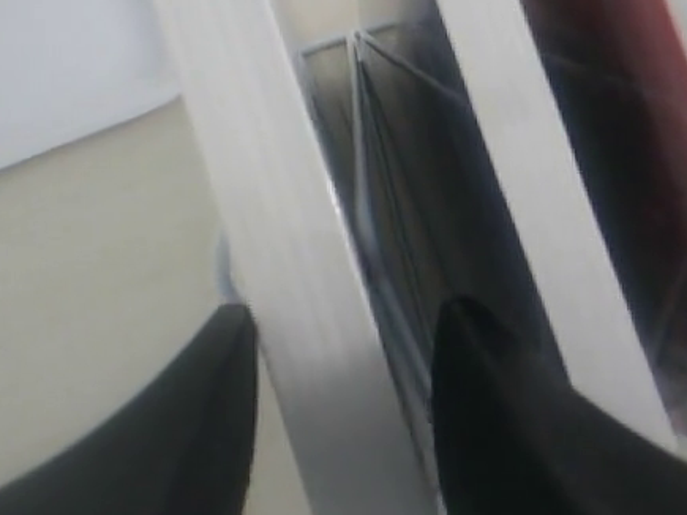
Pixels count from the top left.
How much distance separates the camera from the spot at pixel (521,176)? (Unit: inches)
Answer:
5 inches
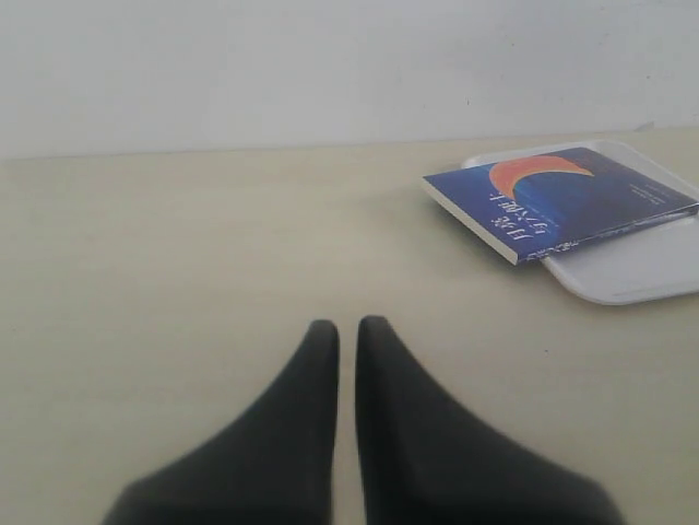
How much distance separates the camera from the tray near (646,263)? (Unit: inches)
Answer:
17 inches
